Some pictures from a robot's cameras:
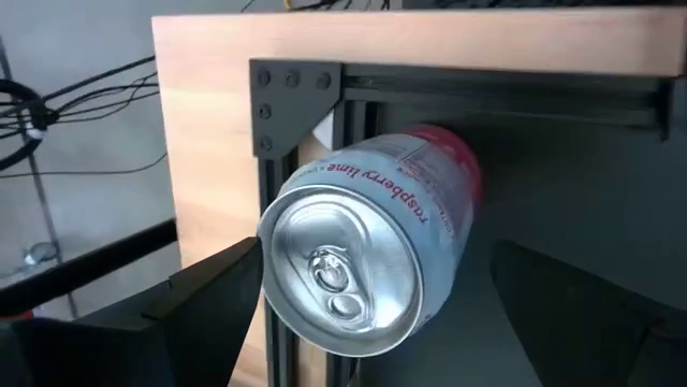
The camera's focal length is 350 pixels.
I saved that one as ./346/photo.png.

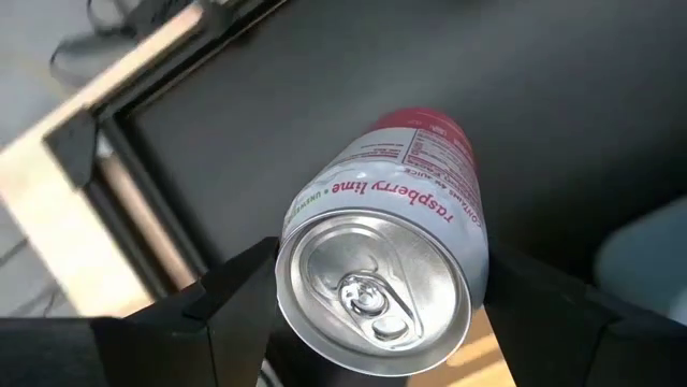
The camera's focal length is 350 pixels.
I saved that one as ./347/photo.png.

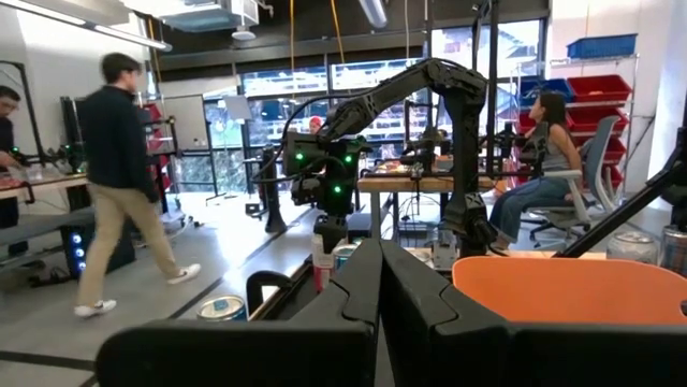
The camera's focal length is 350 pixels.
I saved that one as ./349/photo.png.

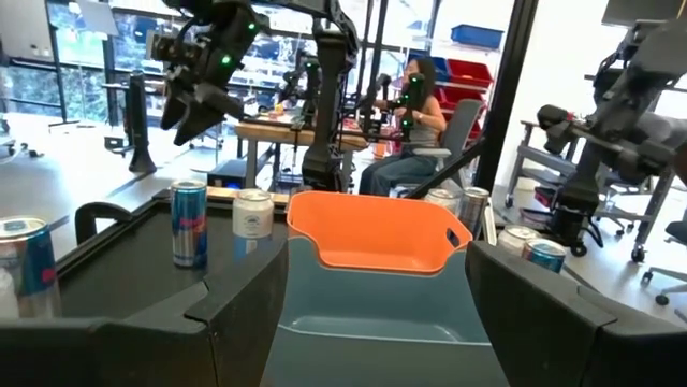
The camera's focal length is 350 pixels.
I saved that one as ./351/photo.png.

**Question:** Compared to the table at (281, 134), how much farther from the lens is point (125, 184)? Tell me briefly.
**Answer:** About 113 centimeters further away.

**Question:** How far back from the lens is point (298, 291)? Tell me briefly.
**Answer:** Roughly 46 centimeters.

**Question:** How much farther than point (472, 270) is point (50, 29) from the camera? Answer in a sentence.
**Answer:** The gap is 392 centimeters.

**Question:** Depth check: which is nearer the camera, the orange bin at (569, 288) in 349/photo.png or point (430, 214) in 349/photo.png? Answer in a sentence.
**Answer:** It's the orange bin at (569, 288) in 349/photo.png.

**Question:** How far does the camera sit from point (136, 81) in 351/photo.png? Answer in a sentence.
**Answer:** The depth is 339 centimeters.

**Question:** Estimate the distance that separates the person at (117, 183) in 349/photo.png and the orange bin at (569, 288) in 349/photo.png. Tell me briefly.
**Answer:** Just about 244 centimeters.

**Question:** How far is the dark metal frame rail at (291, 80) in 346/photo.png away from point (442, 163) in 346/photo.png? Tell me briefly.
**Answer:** 11 centimeters

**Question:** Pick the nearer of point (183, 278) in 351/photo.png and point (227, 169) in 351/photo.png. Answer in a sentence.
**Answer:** It's point (183, 278) in 351/photo.png.

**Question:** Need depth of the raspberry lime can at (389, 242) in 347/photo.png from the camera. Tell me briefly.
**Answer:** Roughly 9 centimeters.

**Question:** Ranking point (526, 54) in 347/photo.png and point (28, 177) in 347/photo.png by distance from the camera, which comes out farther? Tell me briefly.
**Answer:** point (28, 177) in 347/photo.png

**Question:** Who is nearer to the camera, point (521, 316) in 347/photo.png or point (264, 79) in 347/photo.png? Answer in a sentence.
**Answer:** The closer one is point (521, 316) in 347/photo.png.

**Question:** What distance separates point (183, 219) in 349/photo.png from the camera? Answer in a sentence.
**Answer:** Point (183, 219) in 349/photo.png sits about 447 centimeters away.

